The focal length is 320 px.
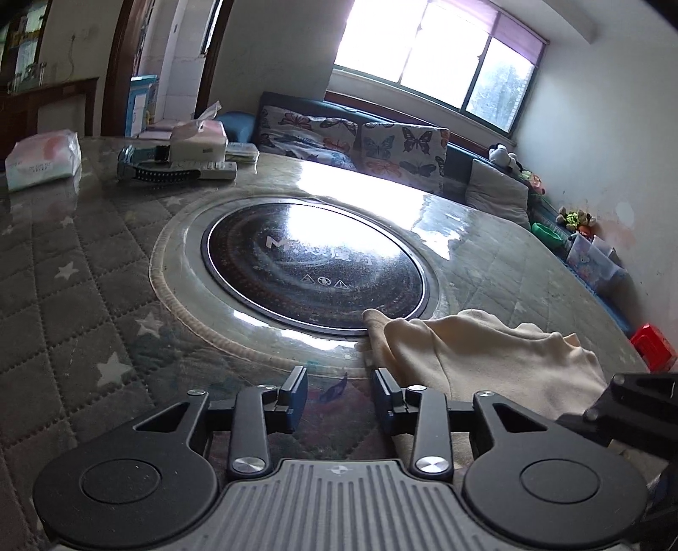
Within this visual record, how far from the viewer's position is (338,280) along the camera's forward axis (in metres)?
0.29

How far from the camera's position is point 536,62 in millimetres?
2149

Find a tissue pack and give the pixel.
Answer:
(42, 158)

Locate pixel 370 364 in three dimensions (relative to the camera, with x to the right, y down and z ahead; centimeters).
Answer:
(2.0, 4.6, 21.9)

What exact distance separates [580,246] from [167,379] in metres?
2.41

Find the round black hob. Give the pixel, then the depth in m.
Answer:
(314, 262), 0.304 m

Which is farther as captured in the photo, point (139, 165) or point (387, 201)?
point (387, 201)

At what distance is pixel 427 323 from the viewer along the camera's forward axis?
23.9cm

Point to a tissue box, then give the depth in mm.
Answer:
(196, 140), 381 mm

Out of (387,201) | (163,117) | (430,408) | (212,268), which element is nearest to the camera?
(430,408)

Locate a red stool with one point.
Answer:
[652,345]

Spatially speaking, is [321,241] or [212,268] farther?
[321,241]

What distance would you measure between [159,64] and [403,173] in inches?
142.23

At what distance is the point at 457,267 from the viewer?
1.273ft

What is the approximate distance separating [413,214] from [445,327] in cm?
31.2

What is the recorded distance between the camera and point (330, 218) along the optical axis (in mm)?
397

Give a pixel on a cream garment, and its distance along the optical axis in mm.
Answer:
[478, 351], 233 mm

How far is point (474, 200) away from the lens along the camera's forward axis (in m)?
2.10

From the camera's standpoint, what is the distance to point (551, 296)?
1.416ft

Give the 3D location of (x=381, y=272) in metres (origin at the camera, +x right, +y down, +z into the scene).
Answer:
(0.041, -0.028, 0.327)

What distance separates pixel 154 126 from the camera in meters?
3.02

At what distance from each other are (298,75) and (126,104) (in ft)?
4.57

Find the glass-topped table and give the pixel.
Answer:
(84,262)
